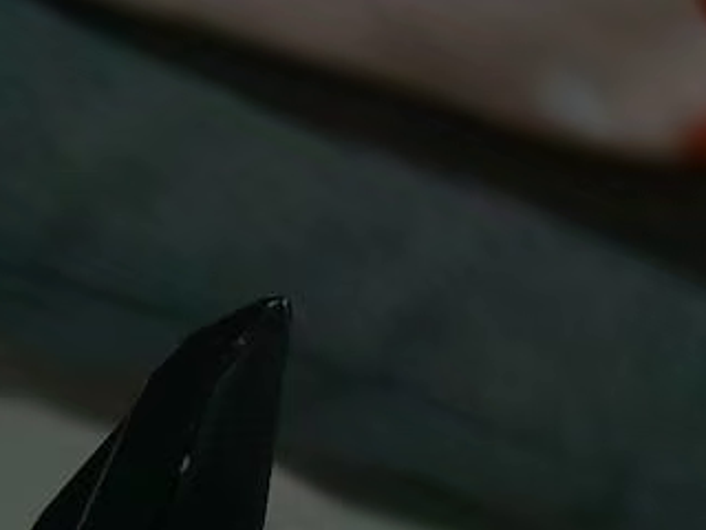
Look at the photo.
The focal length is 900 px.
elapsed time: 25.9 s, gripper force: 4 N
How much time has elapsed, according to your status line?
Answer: The elapsed time is 25.9 s.
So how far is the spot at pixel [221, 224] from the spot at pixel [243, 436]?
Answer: ~8.1 cm
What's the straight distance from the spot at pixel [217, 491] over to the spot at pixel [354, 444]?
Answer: ~9.9 cm
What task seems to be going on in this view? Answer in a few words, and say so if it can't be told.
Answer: Unclear; no object is being gripped
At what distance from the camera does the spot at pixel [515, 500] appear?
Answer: ~17.9 cm
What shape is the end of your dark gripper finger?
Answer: It tapers to a narrow, slightly blunt tip.
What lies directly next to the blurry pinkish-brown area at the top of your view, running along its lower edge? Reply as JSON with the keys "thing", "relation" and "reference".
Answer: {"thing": "dark band", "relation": "next to", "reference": "blurry pinkish-brown area"}
